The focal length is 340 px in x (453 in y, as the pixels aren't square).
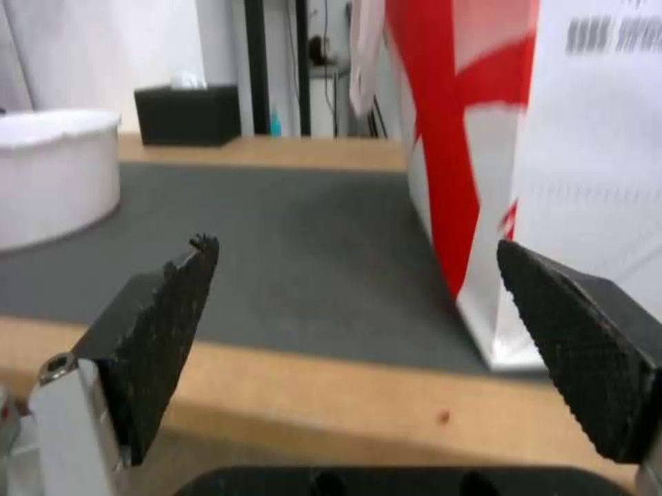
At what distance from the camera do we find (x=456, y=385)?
247 millimetres

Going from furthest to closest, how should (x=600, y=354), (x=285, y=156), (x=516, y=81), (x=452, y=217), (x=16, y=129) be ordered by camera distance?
(x=285, y=156), (x=16, y=129), (x=452, y=217), (x=516, y=81), (x=600, y=354)

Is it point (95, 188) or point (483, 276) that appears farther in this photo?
point (95, 188)

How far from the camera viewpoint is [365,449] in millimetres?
224

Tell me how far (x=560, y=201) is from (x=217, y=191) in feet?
1.537

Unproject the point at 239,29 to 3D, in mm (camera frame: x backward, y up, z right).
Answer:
(-1038, 506, -290)

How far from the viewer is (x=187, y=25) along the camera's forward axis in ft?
2.737

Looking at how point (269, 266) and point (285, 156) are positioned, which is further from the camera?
point (285, 156)

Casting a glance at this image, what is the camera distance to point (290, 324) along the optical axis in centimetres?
29.6

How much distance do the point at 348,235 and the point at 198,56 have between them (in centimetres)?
67.1

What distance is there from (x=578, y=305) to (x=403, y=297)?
24.0 cm

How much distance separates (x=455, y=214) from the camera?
10.24 inches

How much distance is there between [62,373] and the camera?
67mm

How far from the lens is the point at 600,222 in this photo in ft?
0.702

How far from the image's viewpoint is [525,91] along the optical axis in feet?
0.640

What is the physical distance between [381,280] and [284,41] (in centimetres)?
123.8

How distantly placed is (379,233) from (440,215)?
14.6 cm

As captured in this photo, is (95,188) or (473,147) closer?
(473,147)

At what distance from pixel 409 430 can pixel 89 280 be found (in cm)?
33.8

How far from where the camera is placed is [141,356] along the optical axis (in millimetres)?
78

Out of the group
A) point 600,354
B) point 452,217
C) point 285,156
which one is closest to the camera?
point 600,354

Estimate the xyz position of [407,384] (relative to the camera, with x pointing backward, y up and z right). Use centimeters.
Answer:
(-24.8, -7.8, 5.5)

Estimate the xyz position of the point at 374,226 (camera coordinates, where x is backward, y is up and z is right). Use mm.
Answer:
(-435, 18, 54)
